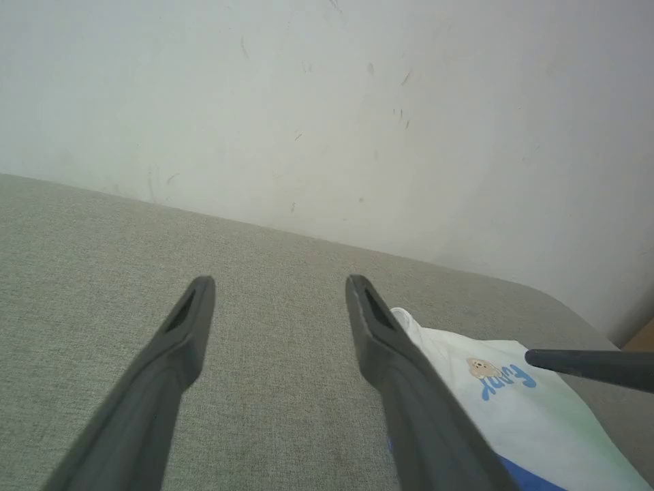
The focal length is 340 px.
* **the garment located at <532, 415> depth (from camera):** 0.25 metres
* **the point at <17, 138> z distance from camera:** 0.48 metres
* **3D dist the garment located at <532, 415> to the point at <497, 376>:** 0.03 metres
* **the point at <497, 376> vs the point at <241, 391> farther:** the point at <497, 376>
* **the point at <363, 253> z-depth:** 0.52 metres
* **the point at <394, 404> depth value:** 0.07 metres
